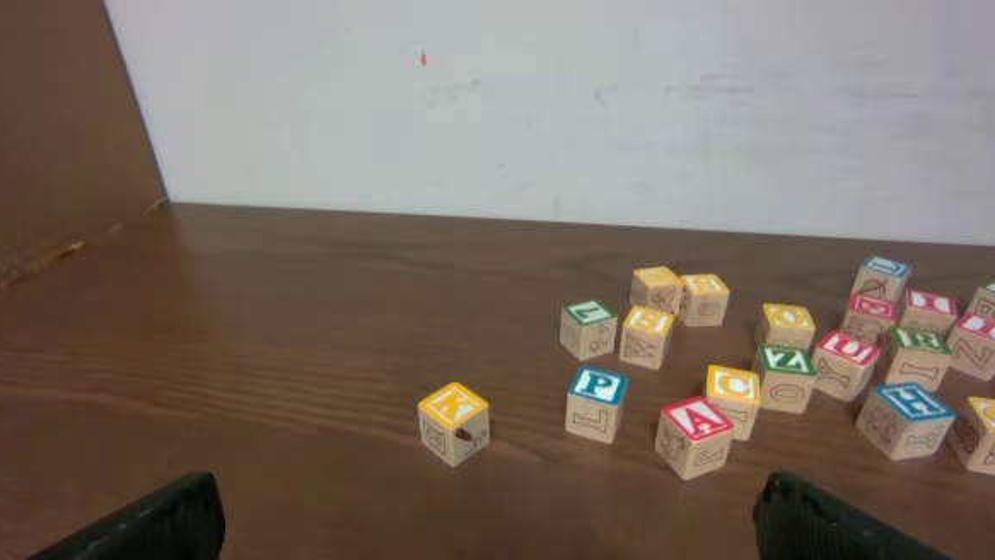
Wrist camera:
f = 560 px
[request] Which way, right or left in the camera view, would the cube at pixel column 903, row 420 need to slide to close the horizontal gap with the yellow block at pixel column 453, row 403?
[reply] Left.
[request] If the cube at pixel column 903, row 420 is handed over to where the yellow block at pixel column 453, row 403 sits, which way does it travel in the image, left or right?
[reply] Left.
